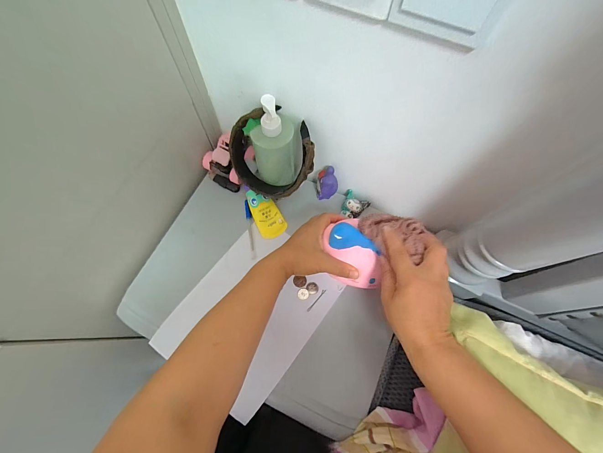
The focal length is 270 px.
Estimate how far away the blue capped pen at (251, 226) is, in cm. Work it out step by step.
Edges: (246, 199), (255, 258)
Real size parallel to the image plane: about 11.1 cm
Size in the image = sqrt((255 - 246)^2 + (258 - 199)^2) = 60 px
Depth = focal length * real size / size in the image = 270 * 11.1 / 60 = 50.0 cm
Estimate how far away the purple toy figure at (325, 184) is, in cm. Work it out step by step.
Edges: (326, 166), (328, 199)
Real size parallel to the image plane: about 6.2 cm
Size in the image = sqrt((328 - 326)^2 + (199 - 166)^2) = 33 px
Depth = focal length * real size / size in the image = 270 * 6.2 / 33 = 50.7 cm
